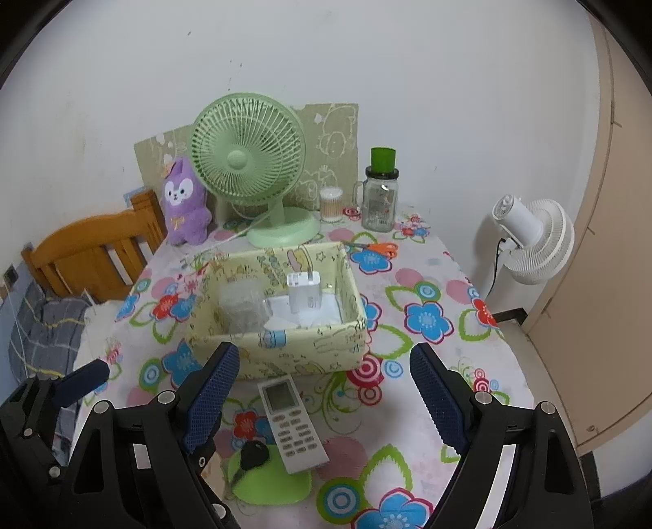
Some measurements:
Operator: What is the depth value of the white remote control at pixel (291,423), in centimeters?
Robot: 23.5 cm
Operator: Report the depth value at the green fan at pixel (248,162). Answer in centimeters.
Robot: 36.1 cm
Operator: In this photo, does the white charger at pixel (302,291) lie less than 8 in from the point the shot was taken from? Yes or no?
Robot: No
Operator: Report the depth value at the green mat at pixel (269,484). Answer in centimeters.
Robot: 19.3 cm
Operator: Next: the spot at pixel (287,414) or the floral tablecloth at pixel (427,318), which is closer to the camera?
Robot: The spot at pixel (287,414)
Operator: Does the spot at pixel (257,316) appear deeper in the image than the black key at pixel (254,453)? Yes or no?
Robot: Yes
